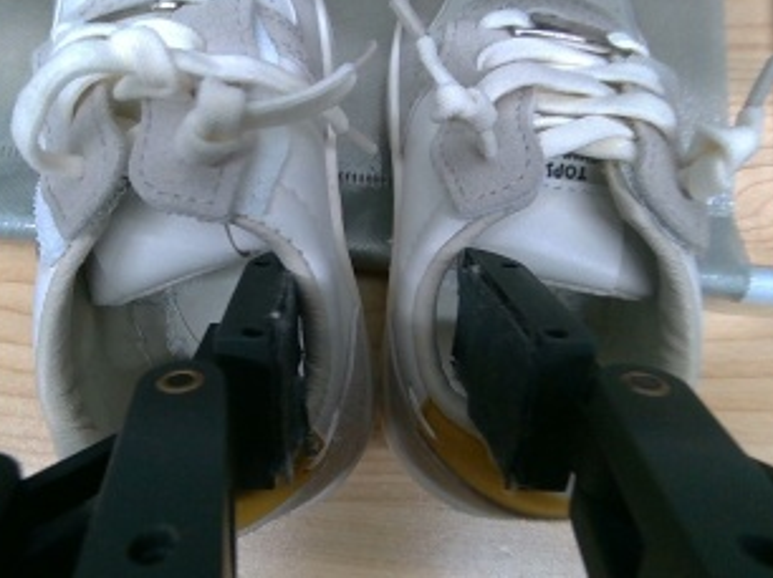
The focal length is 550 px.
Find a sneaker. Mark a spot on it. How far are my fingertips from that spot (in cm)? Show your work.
Where the fingertips would meet: pixel (378, 306), depth: about 11.2 cm
Sneaker: pixel (178, 117), depth: about 9.5 cm
Forward = object depth - fingertip depth = 9.5 - 11.2 = -1.7 cm
Right of the fingertips: about -3.6 cm
Down from the fingertips: about -3.4 cm
Straight-line distance = sqrt(forward^2 + right^2 + down^2) = sqrt((-1.7)^2 + (-3.6)^2 + (-3.4)^2) = 5.2 cm
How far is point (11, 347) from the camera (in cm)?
16.2
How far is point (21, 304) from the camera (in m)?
0.164
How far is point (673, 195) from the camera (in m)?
0.100
